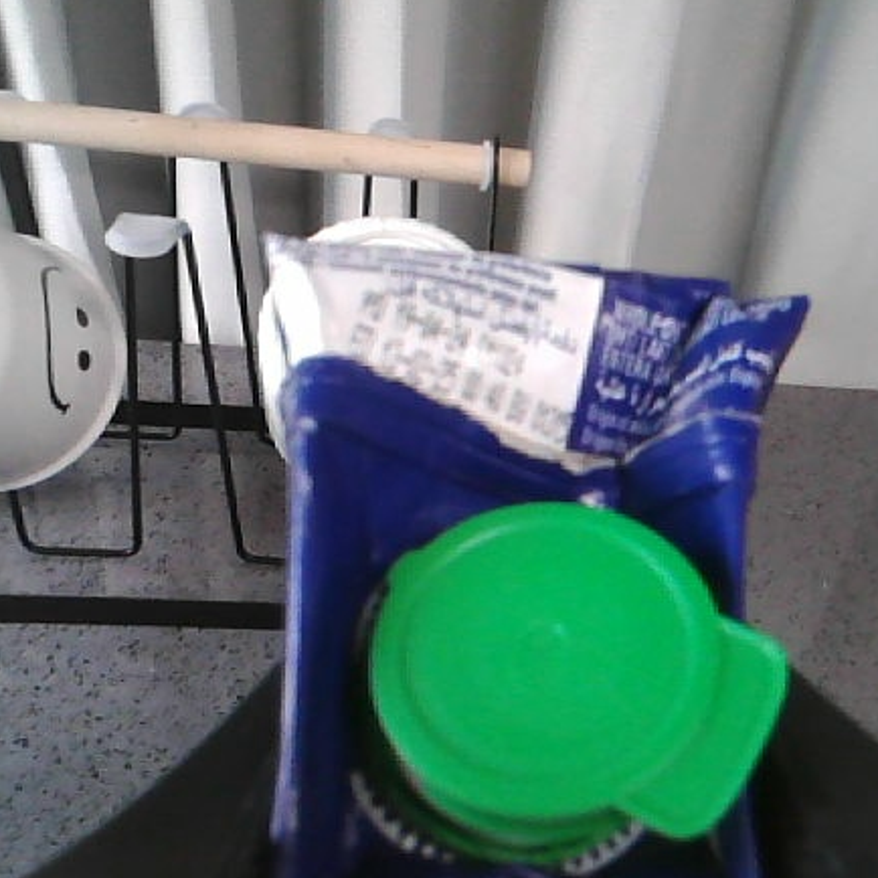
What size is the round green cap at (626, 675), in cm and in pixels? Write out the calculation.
Actual span ≈ 3.3 cm
Opposite edges: (371, 675), (785, 675)
Apparent span = 785 - 371 = 414 px
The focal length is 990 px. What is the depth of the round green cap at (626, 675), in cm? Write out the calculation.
Distance = focal length × actual span / apparent span = 990 × 3.3 / 414 = 7.9 cm
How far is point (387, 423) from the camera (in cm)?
8.6
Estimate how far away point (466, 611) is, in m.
0.079
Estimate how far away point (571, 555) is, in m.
0.081
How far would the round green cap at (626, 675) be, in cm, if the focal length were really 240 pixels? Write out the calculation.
Distance = focal length × actual span / apparent span = 240 × 3.3 / 414 = 1.9 cm
